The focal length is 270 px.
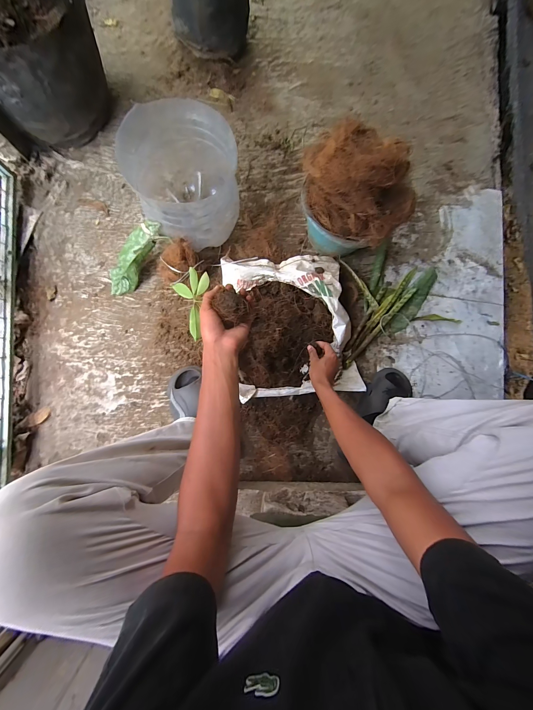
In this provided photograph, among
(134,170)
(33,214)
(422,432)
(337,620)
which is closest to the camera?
(337,620)

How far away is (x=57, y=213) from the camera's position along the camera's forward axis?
2.481ft

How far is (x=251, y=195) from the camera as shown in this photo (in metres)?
0.821

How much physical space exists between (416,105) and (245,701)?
1449 millimetres

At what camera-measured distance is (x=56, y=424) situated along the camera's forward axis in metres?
0.712

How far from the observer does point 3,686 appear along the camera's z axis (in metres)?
0.540

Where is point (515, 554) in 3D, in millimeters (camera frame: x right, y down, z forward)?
(302, 242, 325)

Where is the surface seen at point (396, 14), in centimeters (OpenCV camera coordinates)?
(45.3, -118.5, 93.3)

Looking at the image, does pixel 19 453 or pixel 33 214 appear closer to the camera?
pixel 19 453

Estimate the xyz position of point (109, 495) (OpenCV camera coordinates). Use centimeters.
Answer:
(-19.0, 17.0, 32.3)

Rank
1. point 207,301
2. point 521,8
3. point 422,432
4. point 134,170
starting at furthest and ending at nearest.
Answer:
point 521,8, point 134,170, point 422,432, point 207,301

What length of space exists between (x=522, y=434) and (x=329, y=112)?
1057 mm

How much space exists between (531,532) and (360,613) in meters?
0.221

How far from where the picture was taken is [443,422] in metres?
0.474

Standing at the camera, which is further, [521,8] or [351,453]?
[521,8]

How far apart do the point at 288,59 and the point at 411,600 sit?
1.438 metres

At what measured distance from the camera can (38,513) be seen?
264mm

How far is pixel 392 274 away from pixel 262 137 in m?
0.593

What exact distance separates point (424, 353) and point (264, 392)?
1.589ft

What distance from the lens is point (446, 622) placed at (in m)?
0.248

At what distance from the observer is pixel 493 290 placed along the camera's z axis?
83.6 centimetres

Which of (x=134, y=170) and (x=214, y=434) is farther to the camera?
(x=134, y=170)

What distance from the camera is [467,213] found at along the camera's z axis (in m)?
0.877
